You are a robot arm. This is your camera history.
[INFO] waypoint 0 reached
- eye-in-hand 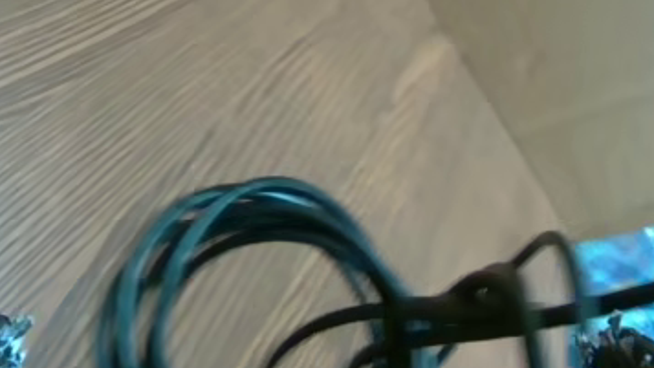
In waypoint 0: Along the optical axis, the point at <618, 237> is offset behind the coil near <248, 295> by 52.8 centimetres.
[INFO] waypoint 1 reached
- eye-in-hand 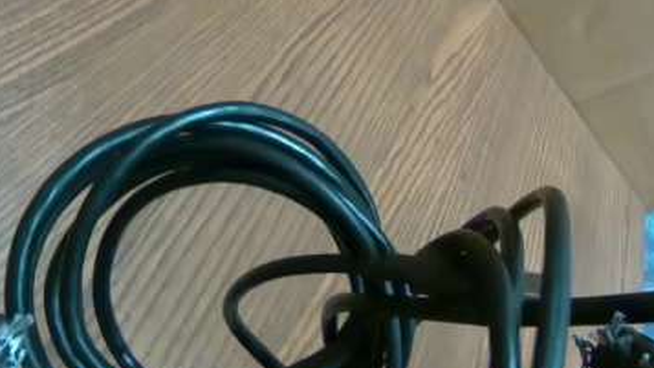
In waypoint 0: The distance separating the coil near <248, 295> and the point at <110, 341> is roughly 10.6 centimetres.
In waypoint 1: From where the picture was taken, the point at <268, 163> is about 14.0 centimetres away.
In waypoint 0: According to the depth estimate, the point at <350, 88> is 59.6 centimetres from the camera.
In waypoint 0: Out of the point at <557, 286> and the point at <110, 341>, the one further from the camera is the point at <557, 286>.
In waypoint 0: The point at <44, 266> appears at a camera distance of 30.9 centimetres.
